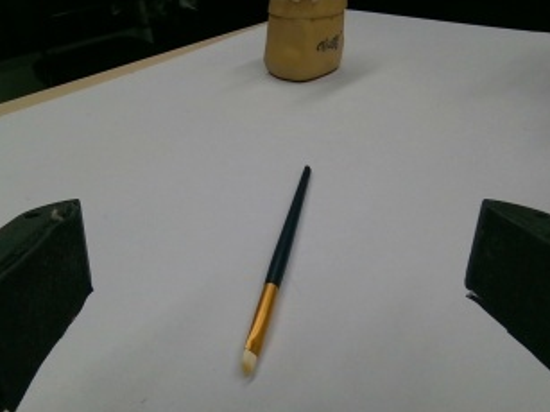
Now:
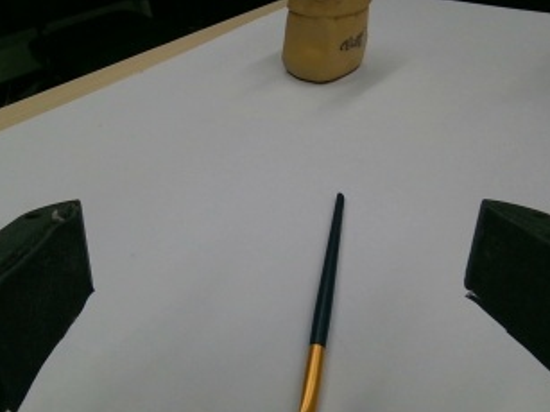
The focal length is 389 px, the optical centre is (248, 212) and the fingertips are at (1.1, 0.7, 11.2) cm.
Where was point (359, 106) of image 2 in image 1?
[334, 100]
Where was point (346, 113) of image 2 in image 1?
[322, 106]
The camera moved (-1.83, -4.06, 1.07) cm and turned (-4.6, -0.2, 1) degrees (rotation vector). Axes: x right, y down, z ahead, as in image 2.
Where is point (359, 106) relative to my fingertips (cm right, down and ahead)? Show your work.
Match in image 1: (334, 100)
Lens distortion: small
Corrected for the turn = (334, 100) rotated by (4.6, 0.2, -1) degrees = (335, 64)
Disparity in y = 64 - 106 = -42 px
Pixels from centre = 64 - 212 = -148 px
Depth = (focal length · move down - pixels from centre · move ahead) / disparity = (389 · (-4.06) - (-148) · 1.07) / (-42) = (-1579.34 - (-158.36)) / (-42) = -1420.98 / (-42) = 33.8 cm
Right of the camera = (x - centre x) · depth / focal length = (359 - 248) · 33.8 / 389 = 9.6 cm
Down from the camera = (y - centre y) · depth / focal length = (106 - 212) · 33.8 / 389 = -9.2 cm
Offset = (right, down, depth) - fingertips = (9.6, -9.2, 33.8) - (1.1, 0.7, 11.2) = (8.5, -9.9, 22.6) cm
Between the fingers? no
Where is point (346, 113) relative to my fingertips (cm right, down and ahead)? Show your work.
Match in image 1: (322, 106)
Lens distortion: small
Corrected for the turn = (322, 106) rotated by (4.6, 0.2, -1) degrees = (323, 70)
Disparity in y = 70 - 113 = -43 px
Pixels from centre = 70 - 212 = -142 px
Depth = (focal length · move down - pixels from centre · move ahead) / disparity = (389 · (-4.06) - (-142) · 1.07) / (-43) = (-1579.34 - (-151.94)) / (-43) = -1427.4 / (-43) = 33.2 cm
Right of the camera = (x - centre x) · depth / focal length = (346 - 248) · 33.2 / 389 = 8.4 cm
Down from the camera = (y - centre y) · depth / focal length = (113 - 212) · 33.2 / 389 = -8.4 cm
Offset = (right, down, depth) - fingertips = (8.4, -8.4, 33.2) - (1.1, 0.7, 11.2) = (7.3, -9.1, 22.0) cm
Between the fingers? no
